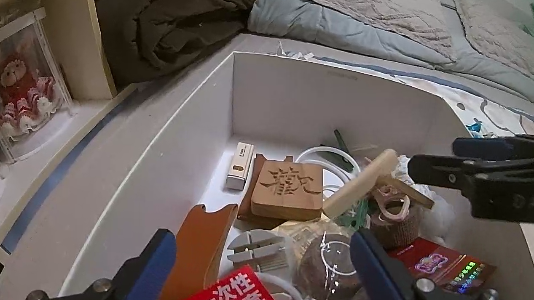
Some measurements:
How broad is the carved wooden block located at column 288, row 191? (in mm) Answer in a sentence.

The real width of the carved wooden block located at column 288, row 191 is roughly 62 mm.

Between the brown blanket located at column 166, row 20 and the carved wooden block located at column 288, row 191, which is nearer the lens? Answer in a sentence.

The carved wooden block located at column 288, row 191 and the brown blanket located at column 166, row 20 differ in depth, and the closer of them is the carved wooden block.

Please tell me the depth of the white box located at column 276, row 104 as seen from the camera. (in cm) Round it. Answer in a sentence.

The z-distance from the camera to the white box located at column 276, row 104 is 31 cm.

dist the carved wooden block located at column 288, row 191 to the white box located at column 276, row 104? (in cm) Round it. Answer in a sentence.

The carved wooden block located at column 288, row 191 and the white box located at column 276, row 104 are 12 cm apart.

